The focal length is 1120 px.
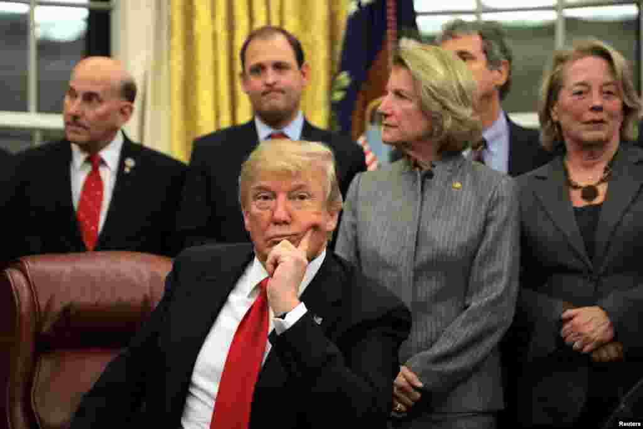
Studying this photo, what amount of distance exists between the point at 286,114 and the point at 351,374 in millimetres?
1982

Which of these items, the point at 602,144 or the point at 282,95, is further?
the point at 282,95

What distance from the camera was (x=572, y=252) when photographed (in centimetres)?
339

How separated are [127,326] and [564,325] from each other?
4.21 ft

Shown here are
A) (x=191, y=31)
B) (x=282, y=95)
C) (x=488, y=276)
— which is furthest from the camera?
(x=191, y=31)

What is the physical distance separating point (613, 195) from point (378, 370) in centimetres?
121

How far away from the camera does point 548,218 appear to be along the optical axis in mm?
3473

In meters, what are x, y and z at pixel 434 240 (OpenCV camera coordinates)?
(0.33, 0.08, 3.30)

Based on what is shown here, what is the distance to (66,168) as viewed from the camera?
14.2 ft

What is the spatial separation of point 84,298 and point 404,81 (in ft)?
3.85

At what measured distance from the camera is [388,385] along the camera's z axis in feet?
8.43

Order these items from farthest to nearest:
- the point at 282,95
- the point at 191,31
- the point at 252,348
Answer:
1. the point at 191,31
2. the point at 282,95
3. the point at 252,348

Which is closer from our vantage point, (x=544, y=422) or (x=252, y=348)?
(x=252, y=348)

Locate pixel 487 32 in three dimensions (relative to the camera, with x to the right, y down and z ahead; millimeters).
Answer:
(691, -758, 4641)

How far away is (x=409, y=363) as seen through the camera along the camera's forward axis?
3.18m

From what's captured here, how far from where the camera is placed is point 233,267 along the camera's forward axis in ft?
9.32

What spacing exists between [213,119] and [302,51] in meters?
1.06

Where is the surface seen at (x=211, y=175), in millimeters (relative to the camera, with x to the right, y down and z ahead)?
(-410, -146, 4176)

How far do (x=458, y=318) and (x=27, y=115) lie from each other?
3.21m

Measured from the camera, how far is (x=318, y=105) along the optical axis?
5.47 metres

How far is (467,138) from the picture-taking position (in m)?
3.44

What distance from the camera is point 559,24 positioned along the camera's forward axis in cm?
575

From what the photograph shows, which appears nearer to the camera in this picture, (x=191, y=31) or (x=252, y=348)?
(x=252, y=348)
